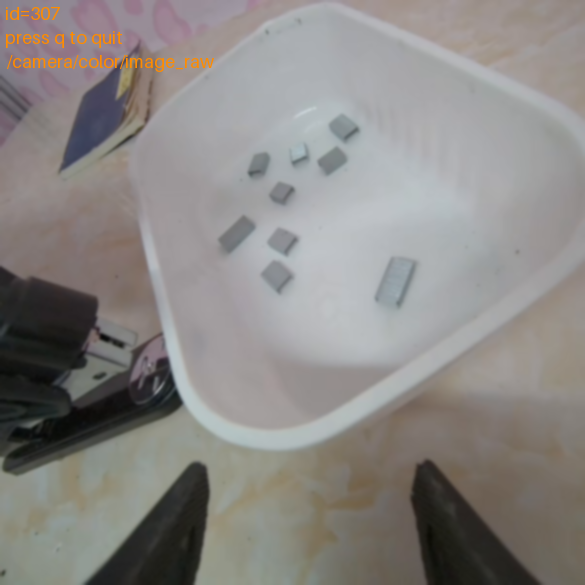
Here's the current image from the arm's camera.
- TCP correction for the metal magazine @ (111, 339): left 0.075m, up 0.015m
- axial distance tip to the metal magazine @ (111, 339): 0.045m
